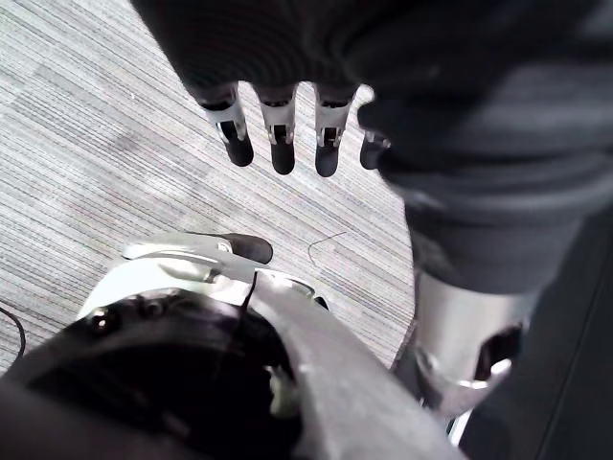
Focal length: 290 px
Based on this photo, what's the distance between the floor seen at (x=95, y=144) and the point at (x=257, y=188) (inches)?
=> 11.3
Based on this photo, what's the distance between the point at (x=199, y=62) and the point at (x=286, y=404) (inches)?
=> 4.5
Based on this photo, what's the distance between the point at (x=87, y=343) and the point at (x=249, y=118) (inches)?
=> 22.3
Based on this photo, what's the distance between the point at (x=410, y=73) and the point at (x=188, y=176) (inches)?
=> 22.4
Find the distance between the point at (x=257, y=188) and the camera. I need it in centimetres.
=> 58.9
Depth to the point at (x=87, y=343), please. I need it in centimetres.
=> 10.3
